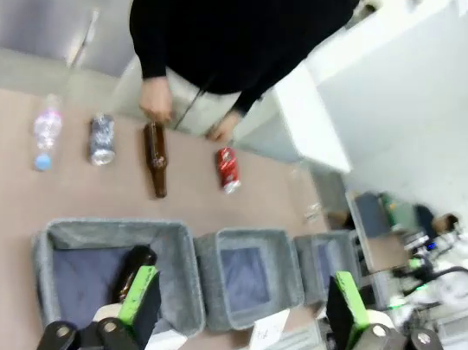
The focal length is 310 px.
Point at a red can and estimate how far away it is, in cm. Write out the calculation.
Position in the image: (227, 159)
Opposite edges: (224, 148), (232, 192)
Apparent span = sqrt((232 - 224)^2 + (192 - 148)^2) = 45 px
Physical span: about 13.5 cm
Depth = focal length * physical span / apparent span = 310 * 13.5 / 45 = 93.0 cm
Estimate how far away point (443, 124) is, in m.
2.75
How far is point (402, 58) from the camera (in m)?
2.04
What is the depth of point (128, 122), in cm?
76.3
